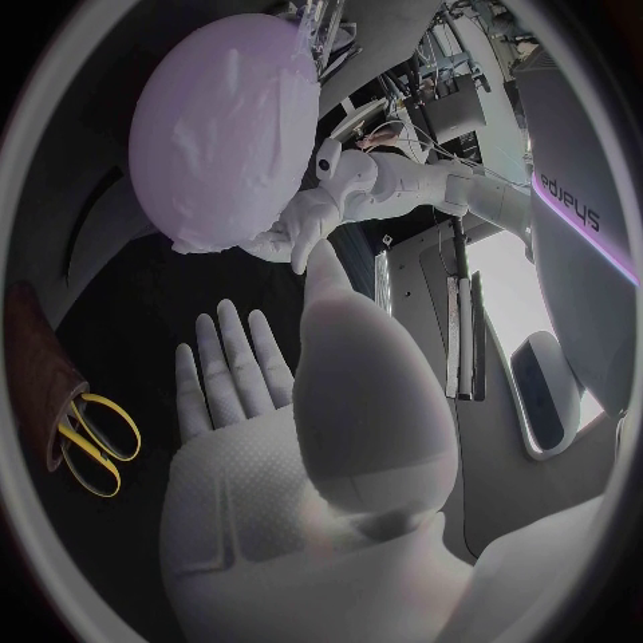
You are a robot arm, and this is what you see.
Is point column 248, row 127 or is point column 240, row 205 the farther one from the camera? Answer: point column 240, row 205
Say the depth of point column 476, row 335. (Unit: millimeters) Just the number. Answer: 438
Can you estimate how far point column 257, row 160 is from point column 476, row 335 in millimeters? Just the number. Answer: 651
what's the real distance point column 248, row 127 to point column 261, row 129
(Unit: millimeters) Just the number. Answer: 8
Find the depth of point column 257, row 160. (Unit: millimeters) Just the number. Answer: 87
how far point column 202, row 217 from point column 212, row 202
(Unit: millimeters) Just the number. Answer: 12
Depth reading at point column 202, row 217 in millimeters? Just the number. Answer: 97
